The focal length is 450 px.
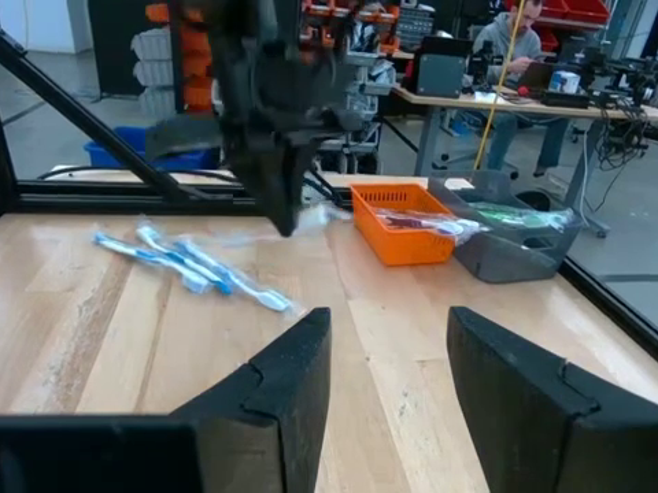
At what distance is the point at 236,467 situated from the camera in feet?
0.14

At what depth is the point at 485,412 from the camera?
0.08 meters

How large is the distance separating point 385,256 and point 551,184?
10.531ft

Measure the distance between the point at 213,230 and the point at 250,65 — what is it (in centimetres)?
31.7

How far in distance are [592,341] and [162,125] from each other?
18.13 inches

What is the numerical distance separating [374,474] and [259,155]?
0.24m

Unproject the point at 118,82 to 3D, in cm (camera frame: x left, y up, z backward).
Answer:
(182.8, 142.7, -389.7)

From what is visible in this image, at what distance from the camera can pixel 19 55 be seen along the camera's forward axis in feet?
1.66

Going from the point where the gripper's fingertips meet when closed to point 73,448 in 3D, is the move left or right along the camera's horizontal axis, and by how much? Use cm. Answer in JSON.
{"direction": "left", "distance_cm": 3.5}

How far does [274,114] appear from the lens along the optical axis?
33.0cm

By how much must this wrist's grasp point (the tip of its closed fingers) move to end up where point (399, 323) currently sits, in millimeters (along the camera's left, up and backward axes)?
(-59, -61, -349)

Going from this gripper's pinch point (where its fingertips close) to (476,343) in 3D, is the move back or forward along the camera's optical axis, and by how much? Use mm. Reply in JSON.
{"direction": "back", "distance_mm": 23}

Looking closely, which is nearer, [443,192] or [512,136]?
[443,192]

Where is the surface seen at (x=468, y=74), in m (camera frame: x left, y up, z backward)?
(-0.798, 0.986, -2.502)

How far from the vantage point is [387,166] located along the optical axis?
321.0 cm

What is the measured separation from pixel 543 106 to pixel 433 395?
2423 millimetres

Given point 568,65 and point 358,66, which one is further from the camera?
point 568,65

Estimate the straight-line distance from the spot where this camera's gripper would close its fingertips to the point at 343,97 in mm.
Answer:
252

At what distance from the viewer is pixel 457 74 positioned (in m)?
2.16

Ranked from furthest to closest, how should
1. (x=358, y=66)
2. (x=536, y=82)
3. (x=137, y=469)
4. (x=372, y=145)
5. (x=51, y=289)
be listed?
(x=536, y=82)
(x=372, y=145)
(x=358, y=66)
(x=51, y=289)
(x=137, y=469)

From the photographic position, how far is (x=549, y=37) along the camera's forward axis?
12.100 feet

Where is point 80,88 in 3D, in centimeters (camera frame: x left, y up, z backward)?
(220.4, 140.5, -397.8)

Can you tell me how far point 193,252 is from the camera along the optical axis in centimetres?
52.5

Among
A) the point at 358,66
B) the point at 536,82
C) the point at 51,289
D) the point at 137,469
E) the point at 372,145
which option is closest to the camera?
the point at 137,469

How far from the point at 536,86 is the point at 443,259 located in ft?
7.96

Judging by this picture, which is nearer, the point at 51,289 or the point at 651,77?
the point at 51,289

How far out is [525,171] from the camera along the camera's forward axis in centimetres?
342.6
